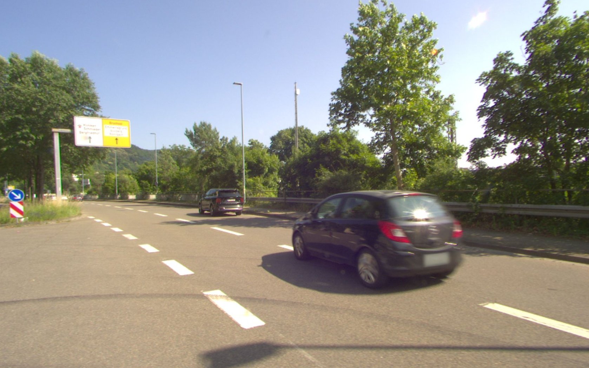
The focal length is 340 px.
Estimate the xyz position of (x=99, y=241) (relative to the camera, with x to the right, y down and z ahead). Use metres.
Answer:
(-5.99, 1.70, 10.62)

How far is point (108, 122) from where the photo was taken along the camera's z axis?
1137 inches

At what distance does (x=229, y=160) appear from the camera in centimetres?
3320

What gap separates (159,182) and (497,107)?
5947 cm

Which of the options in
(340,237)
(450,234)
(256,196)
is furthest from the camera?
(256,196)

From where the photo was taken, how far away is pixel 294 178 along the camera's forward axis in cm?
2561

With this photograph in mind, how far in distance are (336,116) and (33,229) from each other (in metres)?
14.4

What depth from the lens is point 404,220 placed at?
475 centimetres

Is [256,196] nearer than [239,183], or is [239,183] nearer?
[256,196]

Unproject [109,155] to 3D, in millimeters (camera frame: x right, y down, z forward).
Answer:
(-18425, -2761, 34509)

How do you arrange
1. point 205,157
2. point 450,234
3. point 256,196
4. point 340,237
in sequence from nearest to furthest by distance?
point 450,234 → point 340,237 → point 256,196 → point 205,157

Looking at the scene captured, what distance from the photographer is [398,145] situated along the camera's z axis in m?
16.7

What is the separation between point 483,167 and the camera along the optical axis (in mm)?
12063

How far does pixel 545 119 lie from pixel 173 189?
4905cm

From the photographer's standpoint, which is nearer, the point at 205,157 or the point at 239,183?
the point at 239,183

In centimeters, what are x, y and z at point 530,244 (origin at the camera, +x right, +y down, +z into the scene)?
(583, 143, 842)

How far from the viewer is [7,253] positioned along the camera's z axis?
28.1ft

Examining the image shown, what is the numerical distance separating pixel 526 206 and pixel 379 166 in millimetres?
12240

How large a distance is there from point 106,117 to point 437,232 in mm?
31958

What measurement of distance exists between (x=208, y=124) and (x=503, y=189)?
36806mm

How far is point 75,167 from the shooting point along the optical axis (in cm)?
3613

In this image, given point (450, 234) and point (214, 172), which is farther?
point (214, 172)

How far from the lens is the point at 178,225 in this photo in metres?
15.6
